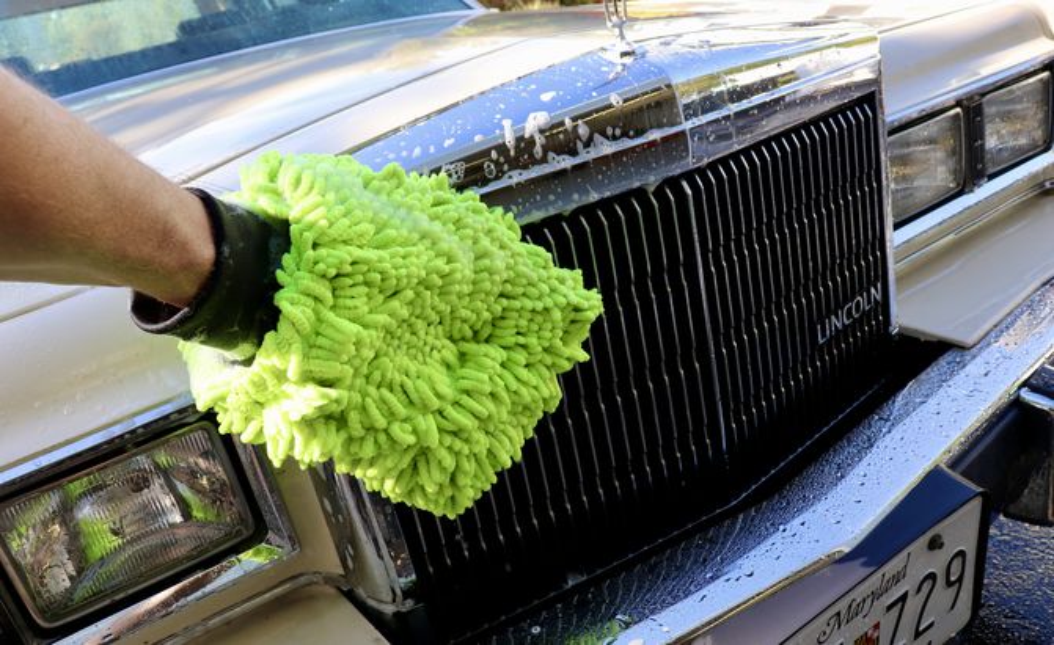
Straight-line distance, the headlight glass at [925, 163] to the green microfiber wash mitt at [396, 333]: 75.6 cm.
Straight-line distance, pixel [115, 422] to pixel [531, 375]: 25.3 cm.
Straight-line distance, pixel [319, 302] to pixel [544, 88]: 27.4 cm.
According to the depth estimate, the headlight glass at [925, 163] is 141.1 cm from the camera.
